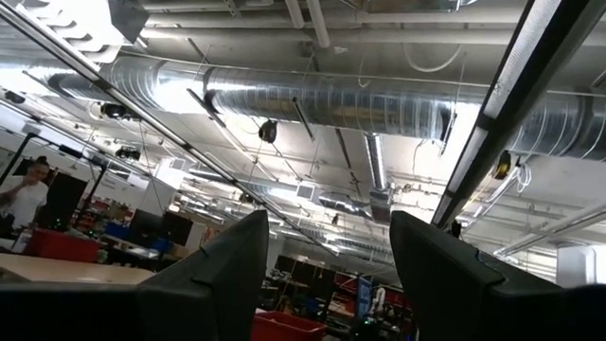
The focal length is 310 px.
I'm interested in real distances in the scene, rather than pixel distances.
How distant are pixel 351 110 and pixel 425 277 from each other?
101.53 inches

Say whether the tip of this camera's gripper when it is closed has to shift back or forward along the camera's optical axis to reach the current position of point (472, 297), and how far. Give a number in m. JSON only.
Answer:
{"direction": "back", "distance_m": 0.047}

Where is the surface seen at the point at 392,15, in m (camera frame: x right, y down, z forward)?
(0.569, -1.023, 1.980)

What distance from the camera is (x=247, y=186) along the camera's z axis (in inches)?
220.05

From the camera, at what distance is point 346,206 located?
5499 millimetres

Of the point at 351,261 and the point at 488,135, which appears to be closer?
the point at 488,135

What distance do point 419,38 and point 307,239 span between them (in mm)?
4191

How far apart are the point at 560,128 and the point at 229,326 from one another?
8.897 feet

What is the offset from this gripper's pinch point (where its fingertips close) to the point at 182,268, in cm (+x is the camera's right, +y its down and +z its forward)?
(-3.6, 0.1, -4.5)

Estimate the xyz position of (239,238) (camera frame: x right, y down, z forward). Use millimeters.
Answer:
(-17, 17, 80)

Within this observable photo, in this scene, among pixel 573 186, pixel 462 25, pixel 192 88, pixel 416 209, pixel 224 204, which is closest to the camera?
pixel 462 25

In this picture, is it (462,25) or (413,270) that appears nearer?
(413,270)

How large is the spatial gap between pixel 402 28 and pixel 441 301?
2.41m

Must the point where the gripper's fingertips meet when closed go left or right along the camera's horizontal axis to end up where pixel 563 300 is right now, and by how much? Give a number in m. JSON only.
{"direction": "right", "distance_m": 0.027}

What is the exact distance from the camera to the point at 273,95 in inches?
107.87

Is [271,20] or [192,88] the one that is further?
[192,88]

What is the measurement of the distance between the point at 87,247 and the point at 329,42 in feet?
9.73

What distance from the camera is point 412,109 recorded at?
2403mm

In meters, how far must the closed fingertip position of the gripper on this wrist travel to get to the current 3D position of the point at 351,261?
5.66

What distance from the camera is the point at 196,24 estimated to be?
2.50 metres

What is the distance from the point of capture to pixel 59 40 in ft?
8.78

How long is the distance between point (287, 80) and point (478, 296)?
276.0cm

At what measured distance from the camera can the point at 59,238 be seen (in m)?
2.82

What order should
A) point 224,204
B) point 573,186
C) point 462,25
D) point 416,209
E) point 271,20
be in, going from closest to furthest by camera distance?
point 462,25
point 271,20
point 573,186
point 416,209
point 224,204

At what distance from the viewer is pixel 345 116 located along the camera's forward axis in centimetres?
263.5

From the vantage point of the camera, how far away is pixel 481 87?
2.27 meters

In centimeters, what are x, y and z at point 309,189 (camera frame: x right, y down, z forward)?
(7.7, 30.4, 559.3)
